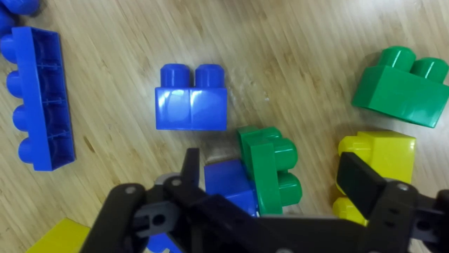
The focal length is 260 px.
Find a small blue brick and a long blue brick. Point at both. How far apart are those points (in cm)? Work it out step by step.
Small blue brick: pixel (191, 109), depth: about 21.9 cm
Long blue brick: pixel (43, 102), depth: about 22.4 cm
Difference across the image: about 12.9 cm
Depth difference = 22.4 - 21.9 = 0.5 cm
Distance = sqrt(difference across the image^2 + depth difference^2) = sqrt(12.9^2 + 0.5^2) = 12.9 cm
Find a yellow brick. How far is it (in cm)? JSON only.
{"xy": [395, 154], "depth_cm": 23.0}
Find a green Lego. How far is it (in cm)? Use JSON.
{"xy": [268, 172], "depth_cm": 19.8}
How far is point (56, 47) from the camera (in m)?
0.239
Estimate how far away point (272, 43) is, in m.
0.244
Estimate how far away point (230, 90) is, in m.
0.252
